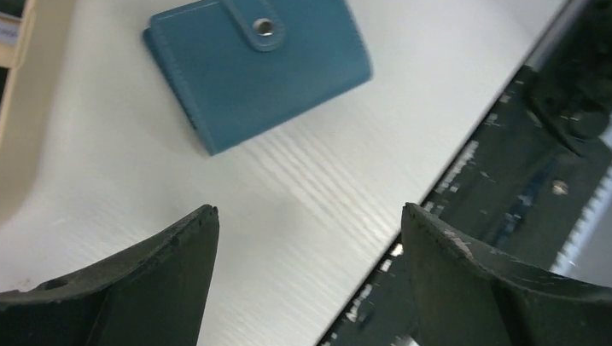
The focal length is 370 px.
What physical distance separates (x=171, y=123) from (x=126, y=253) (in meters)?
0.117

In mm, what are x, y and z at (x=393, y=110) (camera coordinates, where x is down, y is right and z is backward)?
(-41, 57, -238)

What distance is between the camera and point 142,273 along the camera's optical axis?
0.084 metres

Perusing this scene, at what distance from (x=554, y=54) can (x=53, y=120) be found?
333 mm

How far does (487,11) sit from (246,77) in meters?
0.191

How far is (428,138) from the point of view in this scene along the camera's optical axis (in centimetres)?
24.5

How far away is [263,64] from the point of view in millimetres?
192

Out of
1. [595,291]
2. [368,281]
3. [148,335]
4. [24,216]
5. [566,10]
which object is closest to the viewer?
[595,291]

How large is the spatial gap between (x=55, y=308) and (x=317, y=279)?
0.581 feet

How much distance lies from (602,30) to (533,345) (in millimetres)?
311

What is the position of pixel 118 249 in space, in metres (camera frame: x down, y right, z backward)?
(0.039, -0.097, -0.192)

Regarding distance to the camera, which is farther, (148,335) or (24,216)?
(24,216)

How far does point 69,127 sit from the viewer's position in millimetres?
186

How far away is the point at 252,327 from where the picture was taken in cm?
21.1

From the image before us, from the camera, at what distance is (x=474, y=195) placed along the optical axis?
254mm

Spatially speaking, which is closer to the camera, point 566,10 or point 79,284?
point 79,284

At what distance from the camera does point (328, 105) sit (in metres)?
0.226

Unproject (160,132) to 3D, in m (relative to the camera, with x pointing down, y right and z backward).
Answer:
(-0.022, -0.078, -0.199)

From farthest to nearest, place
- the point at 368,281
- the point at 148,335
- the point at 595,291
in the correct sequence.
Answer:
the point at 368,281 > the point at 148,335 > the point at 595,291

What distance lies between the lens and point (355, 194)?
0.230 meters

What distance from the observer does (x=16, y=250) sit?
7.06 inches

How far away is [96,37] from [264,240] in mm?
140

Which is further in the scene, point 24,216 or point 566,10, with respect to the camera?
point 566,10
